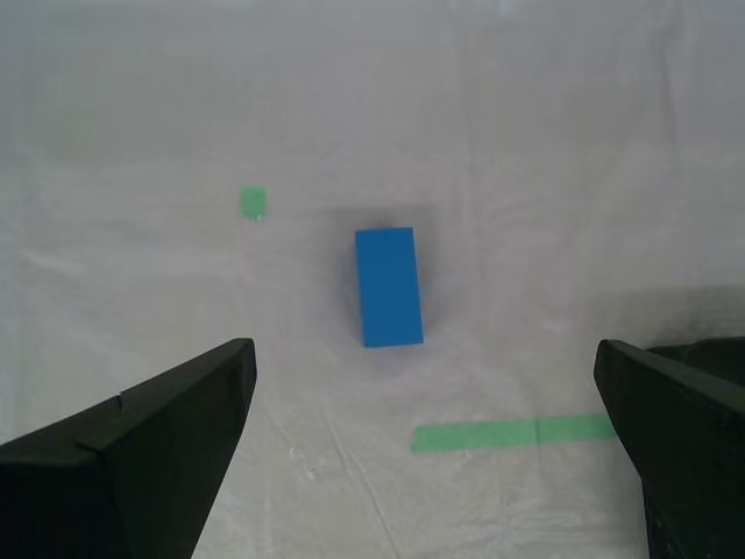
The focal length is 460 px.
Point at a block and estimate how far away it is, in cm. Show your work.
Position in the image: (387, 253)
Opposite edges: (384, 228), (394, 345)
Size in the image = sqrt((394 - 384)**2 + (345 - 228)**2) = 117 px
Actual size ~ 7.8 cm
Depth = focal length * actual size / size in the image = 460 * 7.8 / 117 = 30.7 cm
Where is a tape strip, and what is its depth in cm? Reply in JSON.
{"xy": [567, 427], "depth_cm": 34.0}
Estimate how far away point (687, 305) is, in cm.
36.0
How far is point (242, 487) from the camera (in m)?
0.318
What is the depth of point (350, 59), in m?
0.363
